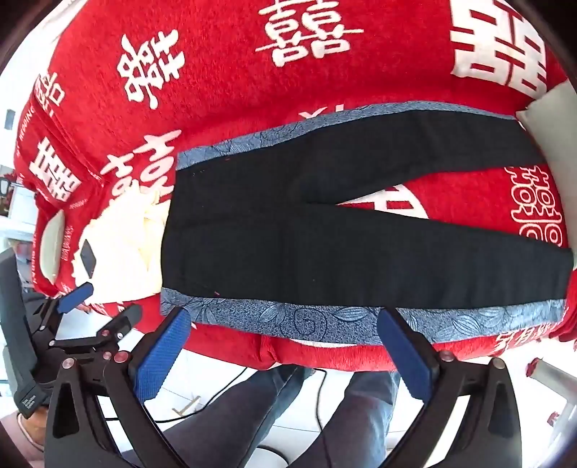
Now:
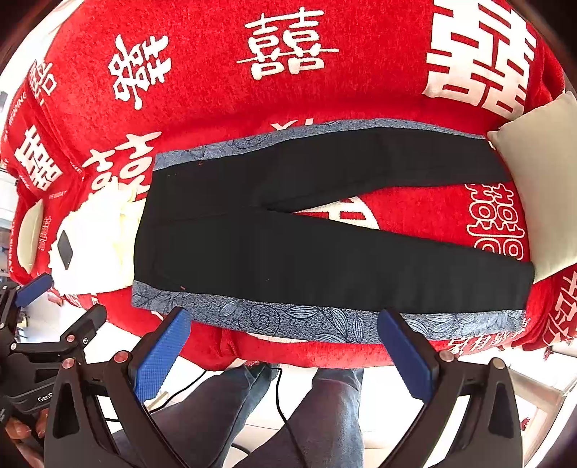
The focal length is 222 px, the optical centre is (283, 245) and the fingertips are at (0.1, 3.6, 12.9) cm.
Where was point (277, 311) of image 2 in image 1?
[324, 314]
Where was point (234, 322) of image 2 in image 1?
[275, 328]
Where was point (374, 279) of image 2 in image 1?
[427, 274]
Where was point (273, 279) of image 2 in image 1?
[319, 279]
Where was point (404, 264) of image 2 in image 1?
[456, 256]
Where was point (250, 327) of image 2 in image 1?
[293, 332]
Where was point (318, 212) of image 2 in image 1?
[363, 202]
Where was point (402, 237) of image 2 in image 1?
[451, 226]
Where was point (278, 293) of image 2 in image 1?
[324, 294]
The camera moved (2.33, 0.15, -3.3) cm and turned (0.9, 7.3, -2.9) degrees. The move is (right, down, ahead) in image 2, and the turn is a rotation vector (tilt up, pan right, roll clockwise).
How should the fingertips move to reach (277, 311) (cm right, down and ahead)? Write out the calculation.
Match in image 1: (324, 314)
Lens distortion: too large to triangulate
Estimated depth ≈ 33.7 cm
Right of the camera ≈ -0.9 cm
Down from the camera ≈ 10.3 cm
From the fingertips = (right, down, depth) − fingertips = (-0.9, 10.3, 33.7) − (0.1, 3.6, 12.9) = (-1.0, 6.7, 20.8) cm
Between the fingers? no
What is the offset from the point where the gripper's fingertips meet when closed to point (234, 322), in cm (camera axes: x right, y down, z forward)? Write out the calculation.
Match in image 1: (275, 328)
Lens distortion: too large to triangulate
Estimated depth ≈ 35.3 cm
Right of the camera ≈ -8.3 cm
Down from the camera ≈ 13.1 cm
From the fingertips = (right, down, depth) − fingertips = (-8.3, 13.1, 35.3) − (0.1, 3.6, 12.9) = (-8.4, 9.5, 22.4) cm
Between the fingers? no
